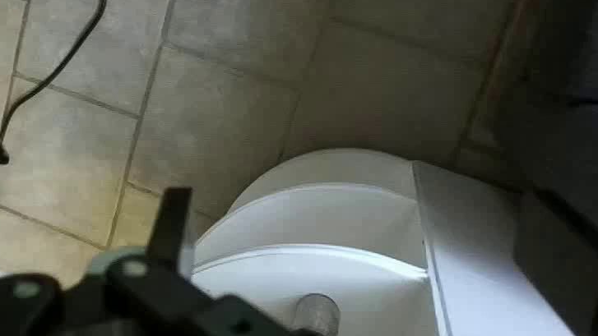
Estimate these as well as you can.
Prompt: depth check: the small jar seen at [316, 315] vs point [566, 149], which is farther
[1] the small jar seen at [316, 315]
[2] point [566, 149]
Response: 2

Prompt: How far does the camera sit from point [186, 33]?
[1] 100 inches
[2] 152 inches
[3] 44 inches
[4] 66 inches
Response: 3

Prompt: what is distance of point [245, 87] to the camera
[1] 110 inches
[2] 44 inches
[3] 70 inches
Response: 2

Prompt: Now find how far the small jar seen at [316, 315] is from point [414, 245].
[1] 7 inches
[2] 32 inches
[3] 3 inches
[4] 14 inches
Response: 1

